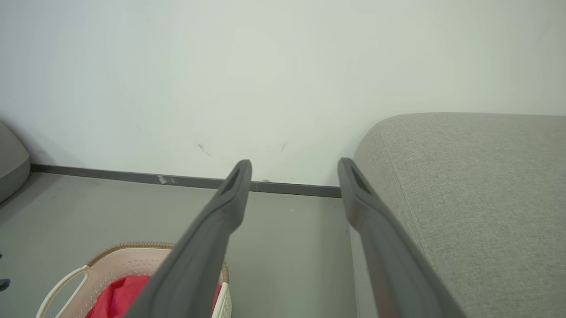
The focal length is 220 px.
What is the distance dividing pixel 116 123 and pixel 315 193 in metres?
0.653

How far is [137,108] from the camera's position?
618 millimetres

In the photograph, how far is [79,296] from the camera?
379mm

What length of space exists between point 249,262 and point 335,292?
0.216 m

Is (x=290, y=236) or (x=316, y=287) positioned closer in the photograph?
(x=316, y=287)

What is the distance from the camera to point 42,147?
80.4 centimetres

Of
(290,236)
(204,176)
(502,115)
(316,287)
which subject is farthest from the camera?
(204,176)

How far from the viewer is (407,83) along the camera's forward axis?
445mm

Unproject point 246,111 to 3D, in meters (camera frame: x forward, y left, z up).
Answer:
(0.561, 0.093, 0.118)

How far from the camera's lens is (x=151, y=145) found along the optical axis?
69.7 centimetres

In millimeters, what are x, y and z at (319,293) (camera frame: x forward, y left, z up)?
(487, -82, -303)

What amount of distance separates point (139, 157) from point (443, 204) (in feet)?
2.741

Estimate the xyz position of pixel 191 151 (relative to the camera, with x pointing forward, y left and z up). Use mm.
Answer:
(684, 285, 19)

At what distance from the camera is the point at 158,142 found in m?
0.684

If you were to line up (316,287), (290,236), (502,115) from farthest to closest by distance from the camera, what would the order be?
(290,236) > (316,287) > (502,115)

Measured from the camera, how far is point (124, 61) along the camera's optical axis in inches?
21.12

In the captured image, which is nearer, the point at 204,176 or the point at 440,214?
the point at 440,214

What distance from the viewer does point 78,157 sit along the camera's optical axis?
802 millimetres

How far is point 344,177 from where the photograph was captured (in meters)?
0.094

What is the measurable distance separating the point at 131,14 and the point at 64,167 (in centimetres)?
76.4

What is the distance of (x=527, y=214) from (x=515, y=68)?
1.172 feet

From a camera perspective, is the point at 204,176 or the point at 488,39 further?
the point at 204,176

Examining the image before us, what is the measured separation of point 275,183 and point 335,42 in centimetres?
43.4
